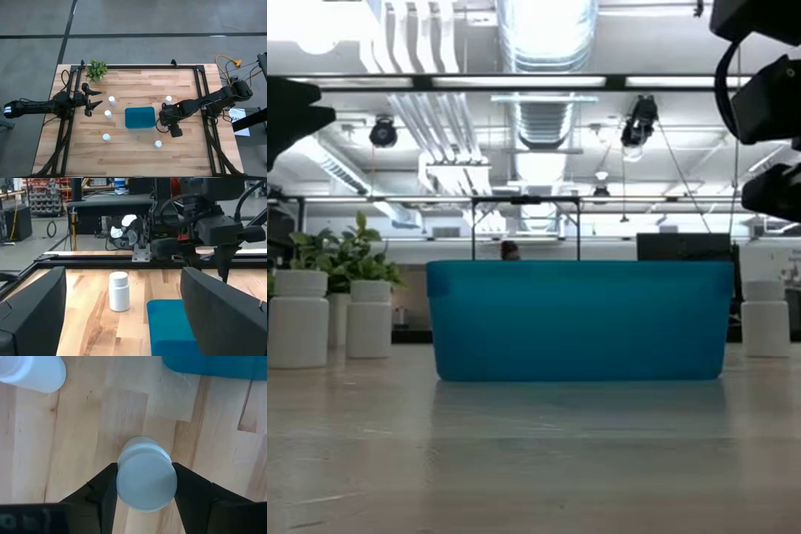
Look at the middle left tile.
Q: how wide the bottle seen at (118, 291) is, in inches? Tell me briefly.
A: To fit around the bottle seen at (118, 291), the fingers should spread 1.5 in.
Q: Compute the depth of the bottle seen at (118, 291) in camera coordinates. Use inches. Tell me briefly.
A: The z-distance from the camera to the bottle seen at (118, 291) is 19.9 in.
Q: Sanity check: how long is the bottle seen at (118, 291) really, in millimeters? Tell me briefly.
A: In real life, the bottle seen at (118, 291) is about 74 mm long.
